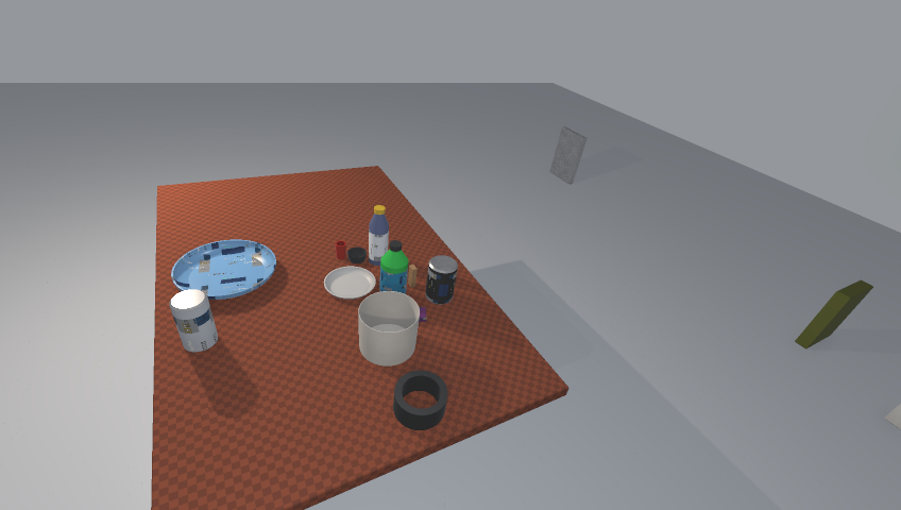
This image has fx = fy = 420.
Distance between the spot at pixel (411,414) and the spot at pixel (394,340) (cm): 15.8
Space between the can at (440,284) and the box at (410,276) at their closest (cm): 3.3
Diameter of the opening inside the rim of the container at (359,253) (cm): 5.1
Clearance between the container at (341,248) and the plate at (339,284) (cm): 5.4
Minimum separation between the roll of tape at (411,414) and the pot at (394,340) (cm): 6.2
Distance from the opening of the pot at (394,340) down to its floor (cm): 10.1
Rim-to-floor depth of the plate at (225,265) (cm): 2.8
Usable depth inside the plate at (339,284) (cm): 1.2
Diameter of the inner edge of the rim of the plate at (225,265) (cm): 22.9
